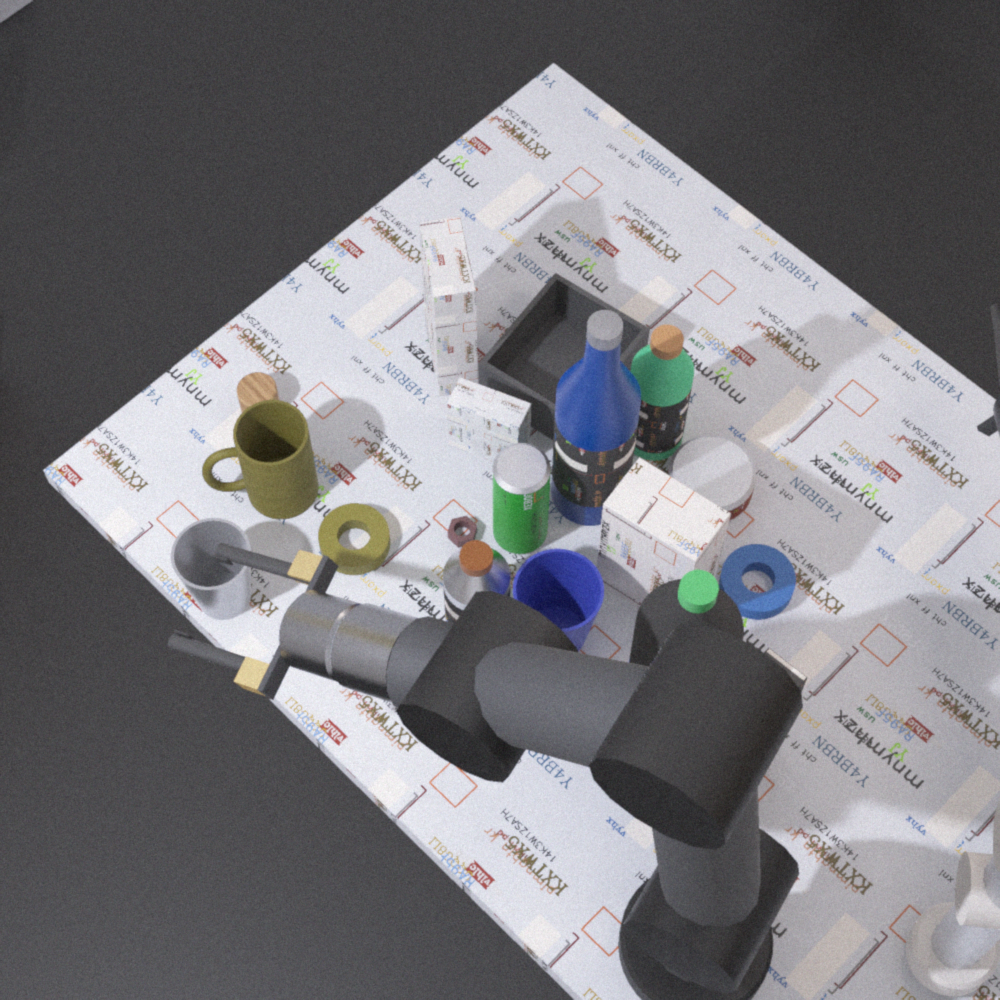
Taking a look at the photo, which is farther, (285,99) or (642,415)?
(285,99)

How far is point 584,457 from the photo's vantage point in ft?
5.499

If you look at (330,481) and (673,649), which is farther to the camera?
(330,481)

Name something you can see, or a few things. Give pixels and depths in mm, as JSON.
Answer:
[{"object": "box", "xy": [656, 533], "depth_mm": 1610}]

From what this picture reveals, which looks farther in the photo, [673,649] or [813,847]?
[813,847]

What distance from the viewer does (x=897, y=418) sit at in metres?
1.852

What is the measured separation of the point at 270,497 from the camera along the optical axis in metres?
1.758

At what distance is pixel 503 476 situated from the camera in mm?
1669

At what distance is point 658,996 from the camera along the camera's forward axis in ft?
5.098

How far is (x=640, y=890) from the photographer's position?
159.6 cm

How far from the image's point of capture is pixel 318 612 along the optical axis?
58.00 inches

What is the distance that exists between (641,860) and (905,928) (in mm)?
237

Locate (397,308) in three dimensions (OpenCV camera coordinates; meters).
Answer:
(-0.106, -0.198, 1.912)

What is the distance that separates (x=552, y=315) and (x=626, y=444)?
0.277 m

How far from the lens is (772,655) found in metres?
1.537

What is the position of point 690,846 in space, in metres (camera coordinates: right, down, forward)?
(0.131, 0.238, 1.271)

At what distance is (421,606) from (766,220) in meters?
1.324

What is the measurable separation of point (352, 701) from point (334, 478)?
23.6 centimetres
